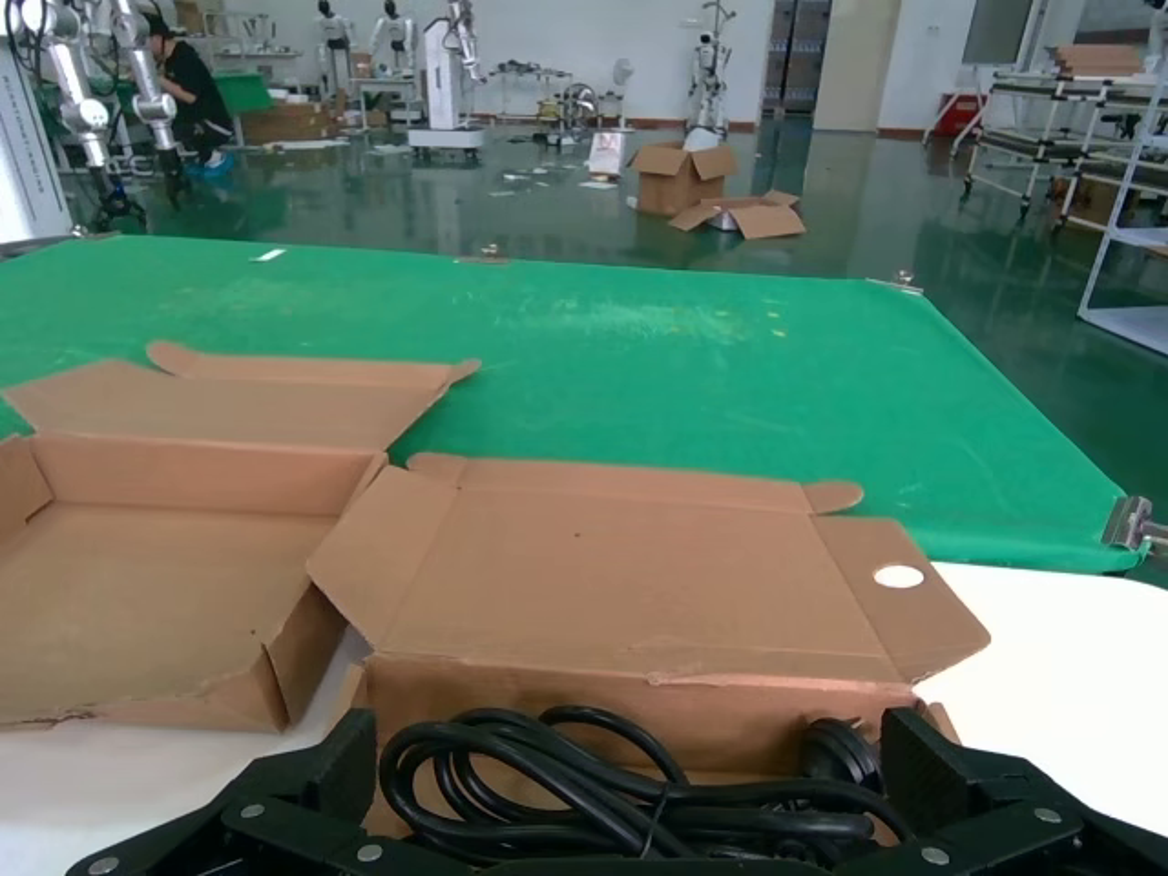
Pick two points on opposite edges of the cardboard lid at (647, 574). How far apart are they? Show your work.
Physical span ≈ 31.5 cm
Edge pixels: (317, 552), (952, 595)
Span in the image = √((952 - 317)² + (595 - 552)²) = 636 px
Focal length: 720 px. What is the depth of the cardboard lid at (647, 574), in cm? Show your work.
Distance from the camera = focal length · physical span / span in the image = 720 · 31.5 / 636 = 35.7 cm
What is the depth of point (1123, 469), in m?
1.795
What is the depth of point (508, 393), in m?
0.612
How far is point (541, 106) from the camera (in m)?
6.101
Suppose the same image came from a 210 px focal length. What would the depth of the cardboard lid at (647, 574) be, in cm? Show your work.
Distance from the camera = focal length · physical span / span in the image = 210 · 31.5 / 636 = 10.4 cm
